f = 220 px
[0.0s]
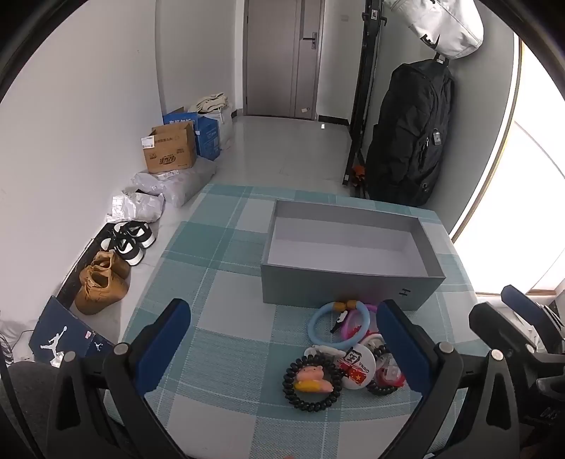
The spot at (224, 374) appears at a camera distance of fifteen centimetres.
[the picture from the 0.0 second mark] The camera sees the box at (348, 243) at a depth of twenty-six centimetres.
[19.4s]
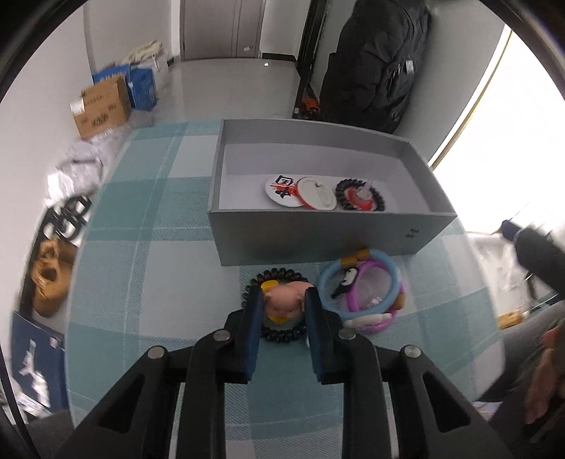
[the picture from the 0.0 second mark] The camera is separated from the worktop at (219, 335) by eighteen centimetres.
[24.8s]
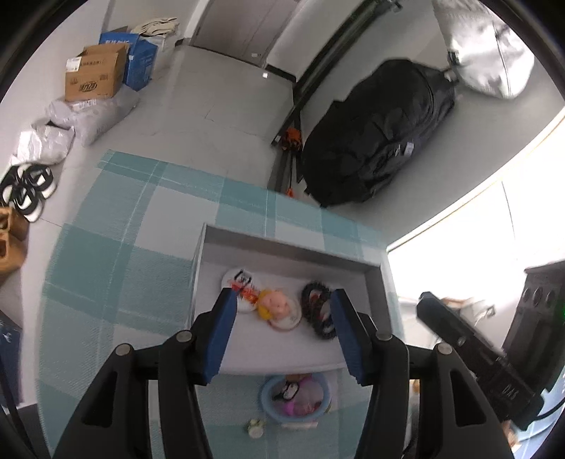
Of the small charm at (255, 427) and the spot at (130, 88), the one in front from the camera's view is the small charm at (255, 427).
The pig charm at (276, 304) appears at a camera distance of eighteen centimetres.
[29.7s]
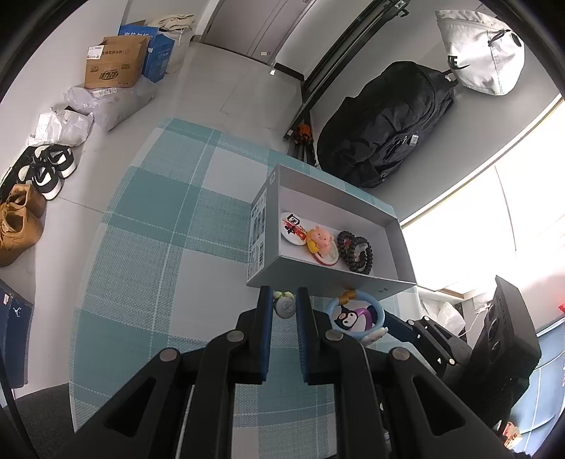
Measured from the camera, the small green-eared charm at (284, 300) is twelve centimetres away.
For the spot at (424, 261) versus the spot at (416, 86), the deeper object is the spot at (424, 261).
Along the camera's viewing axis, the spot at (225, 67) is one hundred twenty-nine centimetres out.
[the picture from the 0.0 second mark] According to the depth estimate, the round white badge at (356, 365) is fourteen centimetres from the camera.
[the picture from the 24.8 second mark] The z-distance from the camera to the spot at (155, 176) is twenty centimetres.
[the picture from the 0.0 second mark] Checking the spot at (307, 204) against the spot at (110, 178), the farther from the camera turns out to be the spot at (110, 178).
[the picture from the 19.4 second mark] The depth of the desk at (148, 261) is fourteen centimetres.
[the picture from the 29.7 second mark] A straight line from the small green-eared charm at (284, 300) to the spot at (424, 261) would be seventy-six centimetres long.
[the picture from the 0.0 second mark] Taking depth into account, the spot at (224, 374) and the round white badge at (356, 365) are eleven centimetres apart.
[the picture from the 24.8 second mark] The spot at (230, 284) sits eighteen centimetres from the camera.
